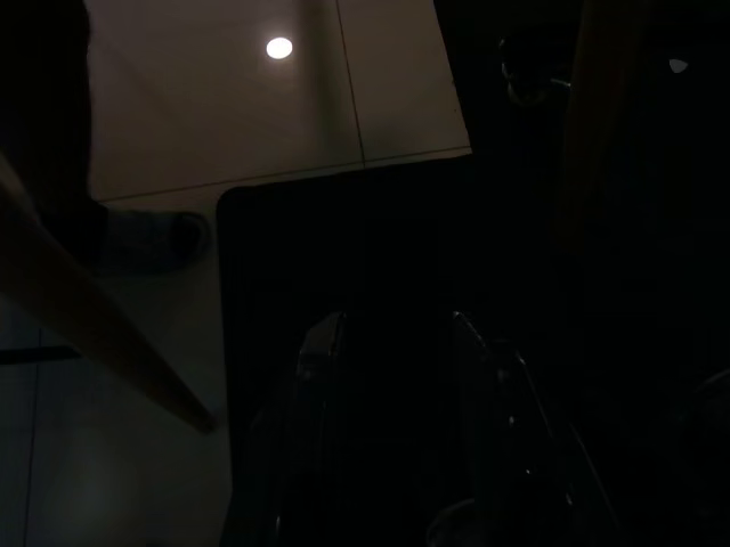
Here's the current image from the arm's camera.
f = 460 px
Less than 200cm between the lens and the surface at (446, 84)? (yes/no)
yes
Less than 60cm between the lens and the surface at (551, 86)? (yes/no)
no
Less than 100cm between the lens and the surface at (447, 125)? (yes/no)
yes
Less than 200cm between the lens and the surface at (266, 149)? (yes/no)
yes
